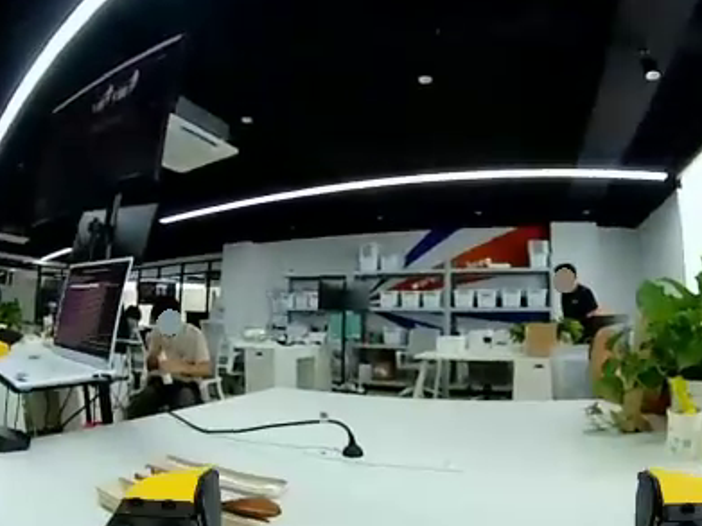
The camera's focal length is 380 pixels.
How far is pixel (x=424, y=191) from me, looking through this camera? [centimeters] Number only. 479.6
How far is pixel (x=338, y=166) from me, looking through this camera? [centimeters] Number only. 415.2
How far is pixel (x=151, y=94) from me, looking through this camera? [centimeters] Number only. 69.4
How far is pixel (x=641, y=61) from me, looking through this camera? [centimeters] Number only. 174.6
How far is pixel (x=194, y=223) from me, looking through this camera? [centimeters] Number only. 574.5
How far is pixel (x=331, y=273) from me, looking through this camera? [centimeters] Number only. 561.1
